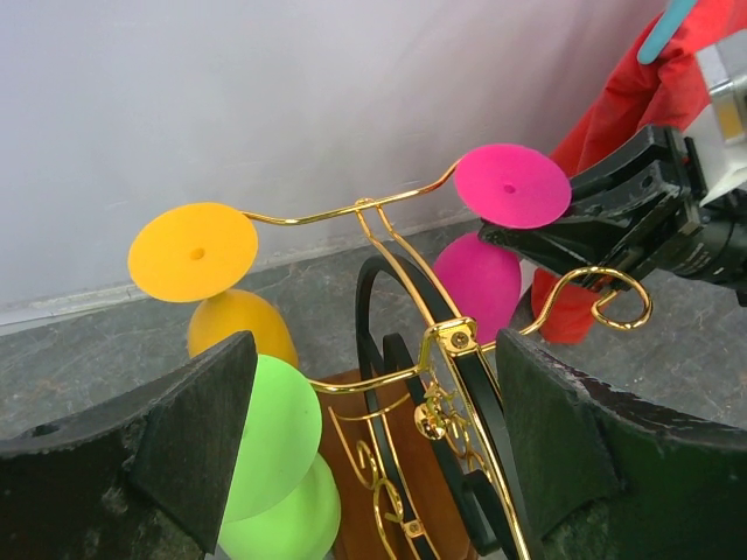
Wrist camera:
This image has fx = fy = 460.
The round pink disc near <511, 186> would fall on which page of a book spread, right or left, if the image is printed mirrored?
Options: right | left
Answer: left
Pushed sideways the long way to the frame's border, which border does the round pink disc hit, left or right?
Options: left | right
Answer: left
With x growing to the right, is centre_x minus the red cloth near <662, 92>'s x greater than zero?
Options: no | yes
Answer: no
